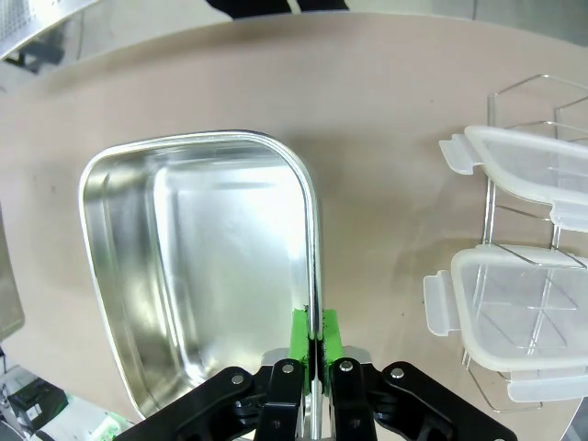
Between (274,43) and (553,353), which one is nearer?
(553,353)

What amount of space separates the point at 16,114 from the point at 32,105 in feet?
0.19

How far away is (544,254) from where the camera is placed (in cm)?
29.1

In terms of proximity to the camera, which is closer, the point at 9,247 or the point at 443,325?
the point at 443,325

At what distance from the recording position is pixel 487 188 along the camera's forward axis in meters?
0.30

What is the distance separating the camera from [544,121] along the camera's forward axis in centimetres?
26.8

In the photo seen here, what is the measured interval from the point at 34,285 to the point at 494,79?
0.75 m

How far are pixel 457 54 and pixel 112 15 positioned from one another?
1665 millimetres

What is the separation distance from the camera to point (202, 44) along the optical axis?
1.091ft

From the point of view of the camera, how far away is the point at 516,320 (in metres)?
0.31

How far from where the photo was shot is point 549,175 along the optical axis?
0.567 feet

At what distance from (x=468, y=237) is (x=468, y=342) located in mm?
150

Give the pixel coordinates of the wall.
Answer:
(314,239)

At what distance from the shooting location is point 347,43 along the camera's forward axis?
302 millimetres

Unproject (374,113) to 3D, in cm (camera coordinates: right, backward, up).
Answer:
(8.0, -30.9, 11.5)

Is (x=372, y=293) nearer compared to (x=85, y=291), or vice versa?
(x=372, y=293)

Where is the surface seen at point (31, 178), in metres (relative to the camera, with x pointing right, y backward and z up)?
(-0.438, -0.426, 0.085)

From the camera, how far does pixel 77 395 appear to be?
0.50m
